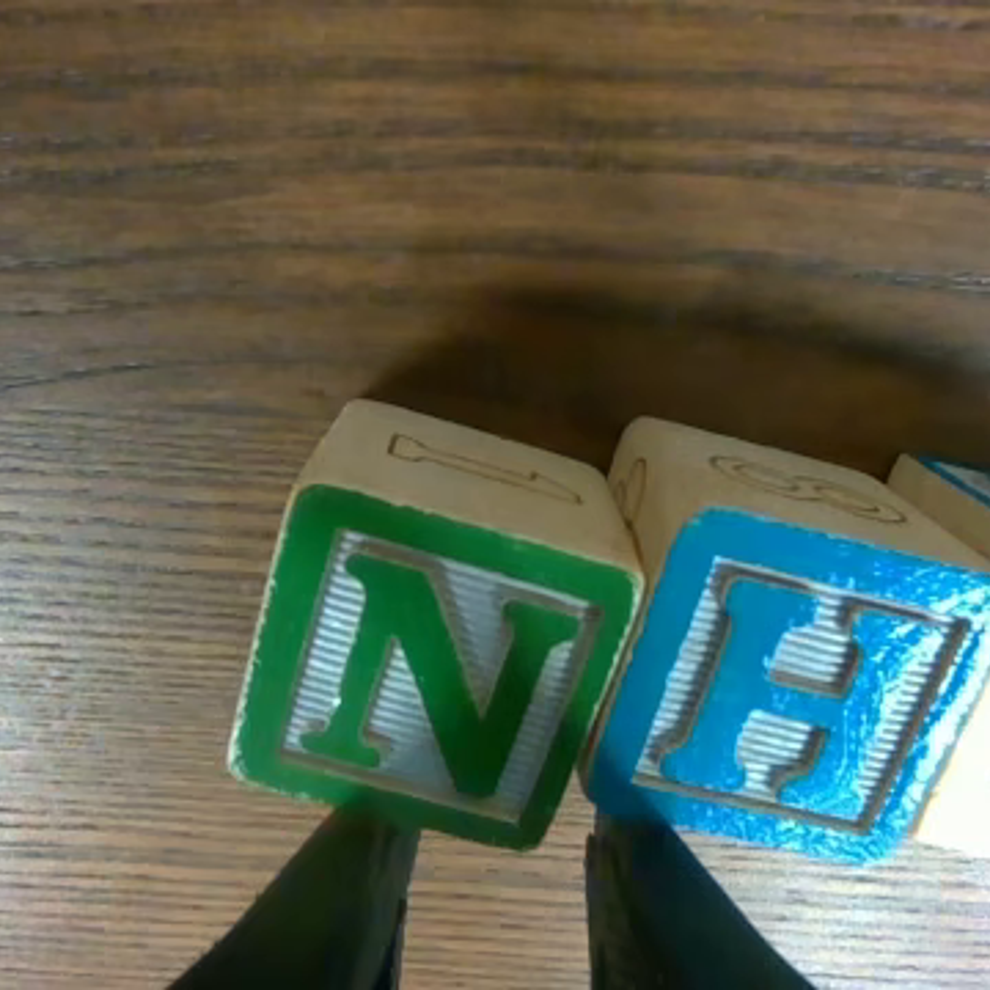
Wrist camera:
Which side of the green block located at <441, 631> would I tap, left or right as seen in the image, to move it farther from the blue block located at <820, 636>?
Answer: Right
To group a napkin with the blue block located at <820, 636>, which side of the photo, left or right, should it be placed on?
Answer: Right
